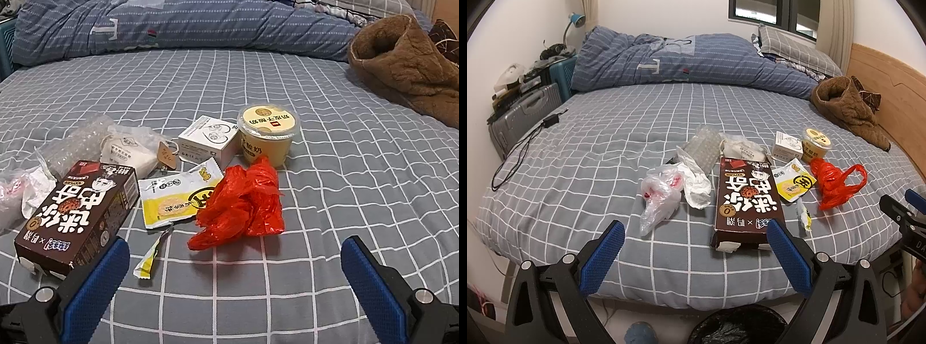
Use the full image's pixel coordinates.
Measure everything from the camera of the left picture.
**Please tell me the depth of the yellow cup located at 267,134 as seen from the camera.**
32.9 cm

**camera to the yellow wrapper located at 175,203 distance pls**
30.8 cm

**Does the brown snack box located at 80,218 or the small white box located at 207,142 sit farther from the camera?**
the small white box

**How far are the brown snack box located at 80,218 and the yellow cup located at 267,134 from each other?**
23.7 cm

**What gripper opening do I need for the small white box located at 207,142?**
8.5 cm

**So how far away from us is the brown jacket located at 420,76 in this picture?**
53.4 cm

